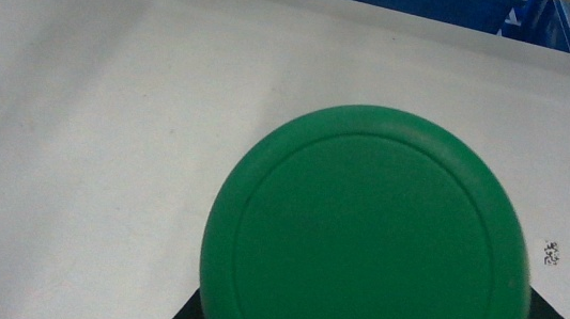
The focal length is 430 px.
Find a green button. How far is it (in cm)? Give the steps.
Pixel: (366, 242)
Opposite edges: (203, 235), (523, 235)
Span in the image = 523 - 203 = 320 px
Real span ~ 5.0 cm
Distance from the camera = focal length * real span / span in the image = 430 * 5.0 / 320 = 6.7 cm
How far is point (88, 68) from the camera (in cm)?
35.9
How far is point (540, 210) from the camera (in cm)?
32.5
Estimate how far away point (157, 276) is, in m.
0.259
